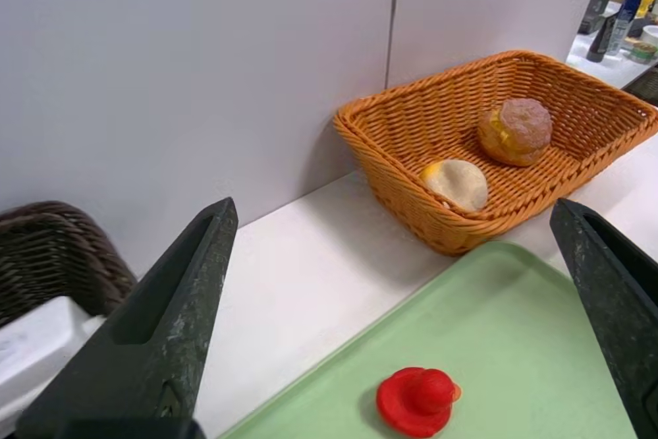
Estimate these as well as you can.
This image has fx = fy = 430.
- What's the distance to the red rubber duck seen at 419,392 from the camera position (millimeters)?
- 273 mm
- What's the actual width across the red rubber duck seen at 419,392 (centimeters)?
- 5.0 cm
